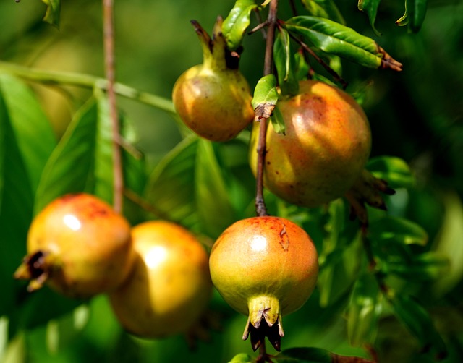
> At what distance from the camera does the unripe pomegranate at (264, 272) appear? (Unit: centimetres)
52.5 centimetres.
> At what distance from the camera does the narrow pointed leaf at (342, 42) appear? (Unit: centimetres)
56.1 centimetres.
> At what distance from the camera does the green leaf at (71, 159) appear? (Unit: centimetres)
78.0 centimetres.
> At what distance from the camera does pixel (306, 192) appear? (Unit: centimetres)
56.9 centimetres.
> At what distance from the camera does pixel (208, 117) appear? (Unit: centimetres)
57.4 centimetres.
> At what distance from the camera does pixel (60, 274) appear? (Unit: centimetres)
67.7 centimetres.
